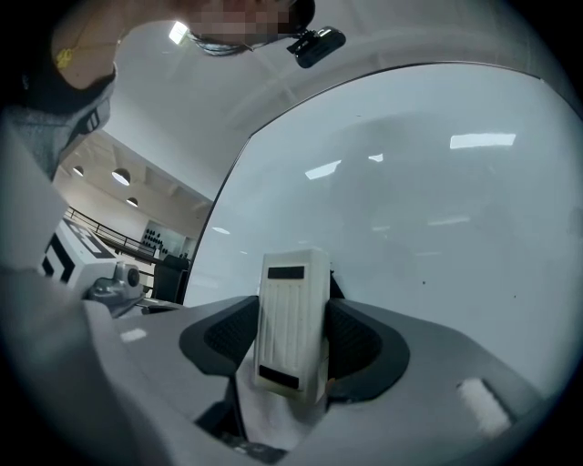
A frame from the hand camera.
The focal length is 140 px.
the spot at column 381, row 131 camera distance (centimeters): 16
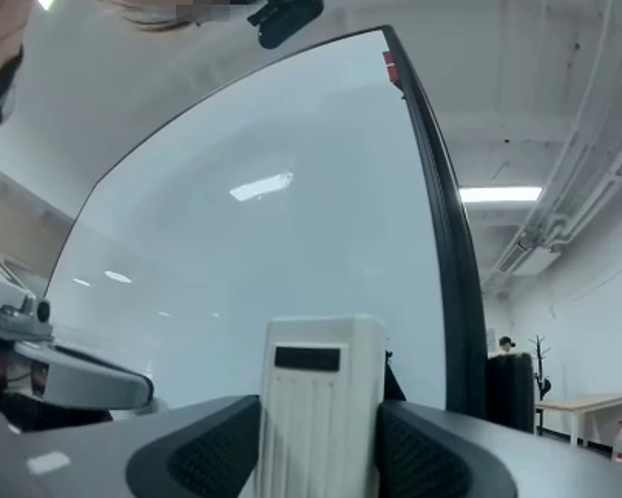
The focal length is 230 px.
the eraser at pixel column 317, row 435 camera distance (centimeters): 7
